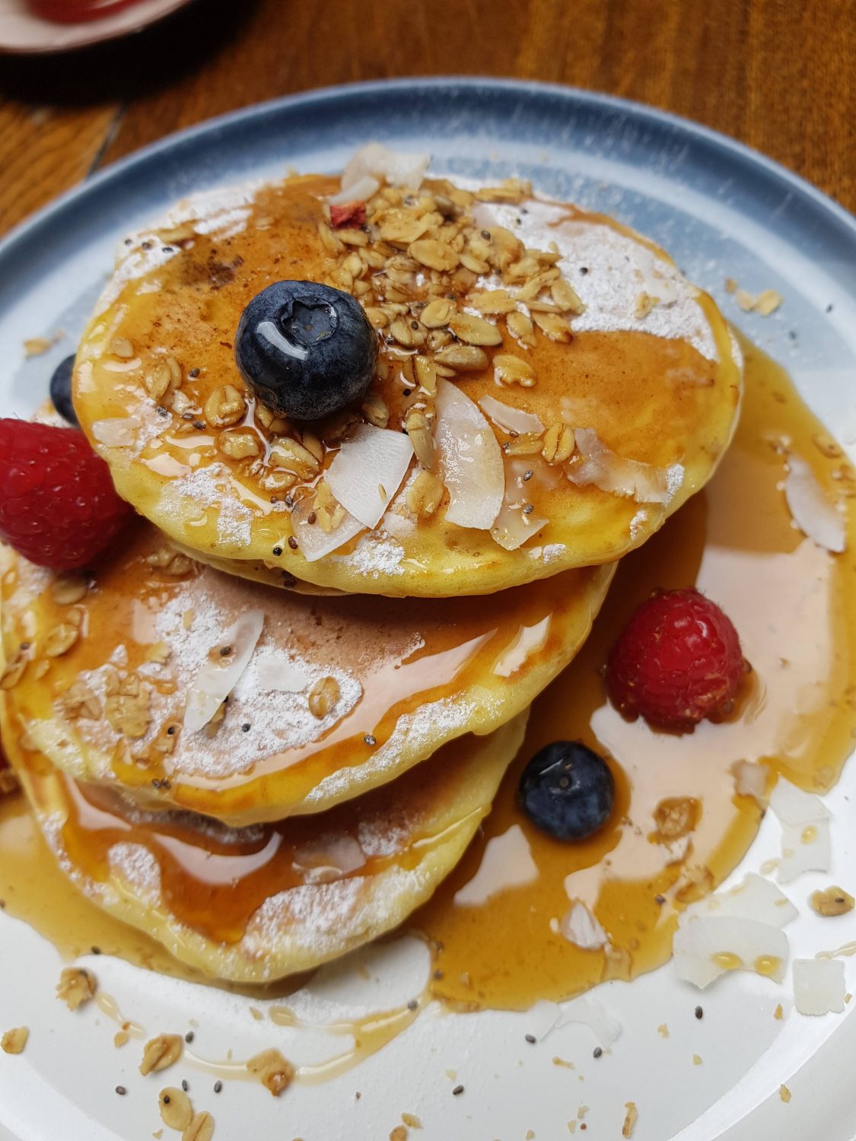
**Does the raspberry seen at column 676, row 661 fit in 1 centimeter of space side to side? Yes or no?**
No.

**Planning a pinch grasp on the blueberry seen at column 305, row 349: how wide is it? Reply in plain English.**
Width-wise, the blueberry seen at column 305, row 349 comes in at 1.9 centimeters.

**Is the coconut flake seen at column 467, row 459 bigger than the golden pancake seen at column 449, row 411, or the other way around? Reply in plain English.**
Between the coconut flake seen at column 467, row 459 and the golden pancake seen at column 449, row 411, the one that would be longer end to end is the golden pancake.

**Would you mind estimating how wide the coconut flake seen at column 467, row 459 is? Reply in plain English.**
From the image, the width of the coconut flake seen at column 467, row 459 is estimated at 0.9 centimeters.

**From this vantage point, how far off is the blueberry seen at column 305, row 349? Reply in plain English.**
The depth of the blueberry seen at column 305, row 349 is 14.8 centimeters.

